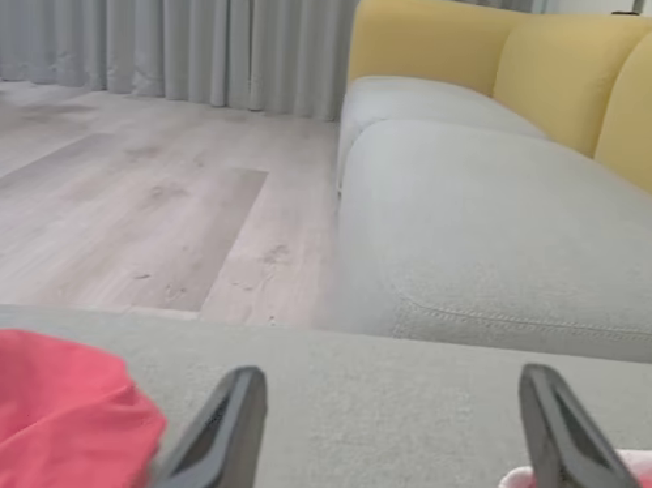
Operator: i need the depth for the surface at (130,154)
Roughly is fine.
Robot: about 247 cm
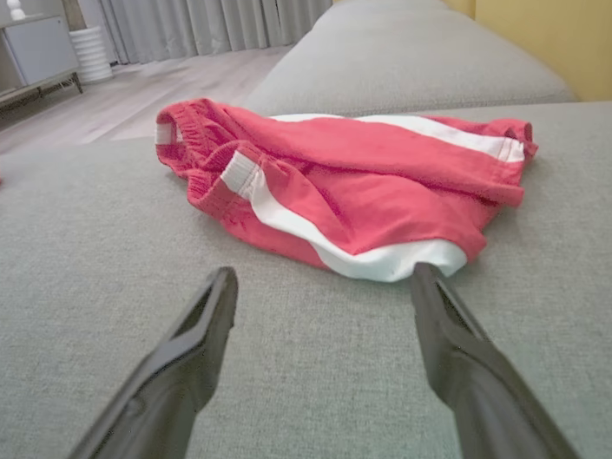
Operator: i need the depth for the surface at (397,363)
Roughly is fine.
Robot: about 19 cm
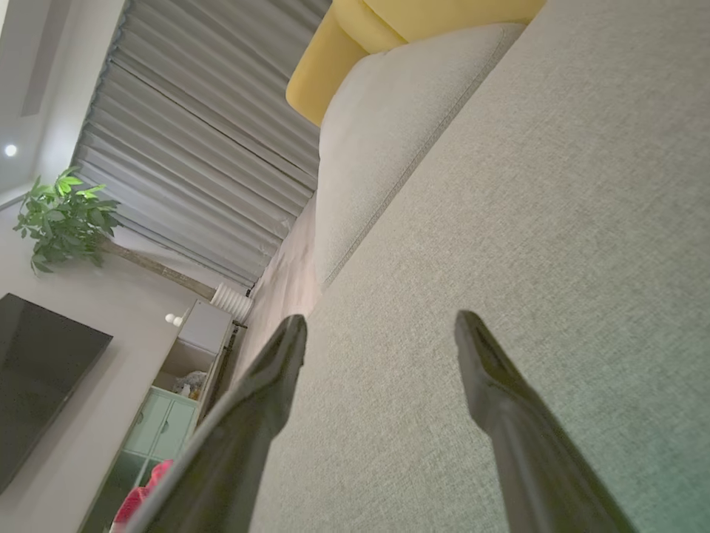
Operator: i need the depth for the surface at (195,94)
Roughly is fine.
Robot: about 350 cm
